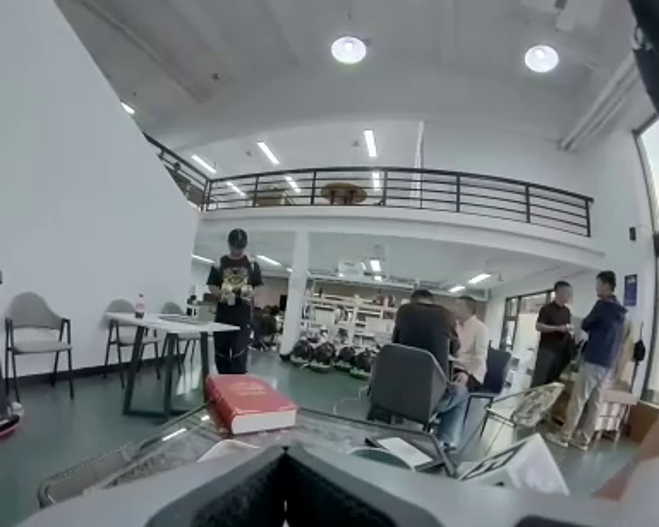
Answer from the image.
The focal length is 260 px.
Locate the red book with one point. (x=253, y=402)
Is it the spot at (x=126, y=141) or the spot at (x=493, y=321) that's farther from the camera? the spot at (x=493, y=321)
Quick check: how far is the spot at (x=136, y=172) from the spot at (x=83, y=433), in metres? 2.45 m
